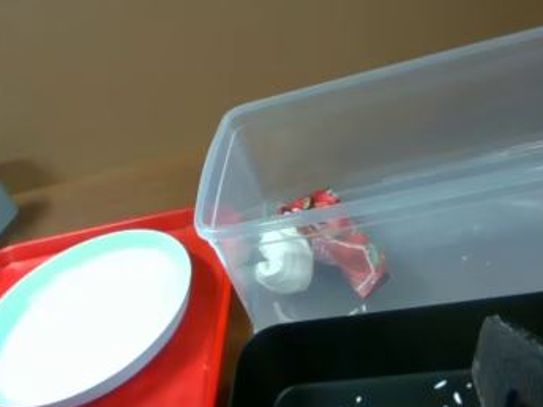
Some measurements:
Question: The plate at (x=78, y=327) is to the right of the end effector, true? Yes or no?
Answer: No

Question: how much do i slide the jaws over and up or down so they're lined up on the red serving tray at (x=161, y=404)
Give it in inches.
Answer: 1.7 inches left; 8.0 inches down

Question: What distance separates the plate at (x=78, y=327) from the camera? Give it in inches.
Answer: 16.0 inches

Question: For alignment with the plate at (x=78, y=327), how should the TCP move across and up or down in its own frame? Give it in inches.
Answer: 4.8 inches left; 8.9 inches down

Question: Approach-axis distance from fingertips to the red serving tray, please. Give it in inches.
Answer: 5.9 inches

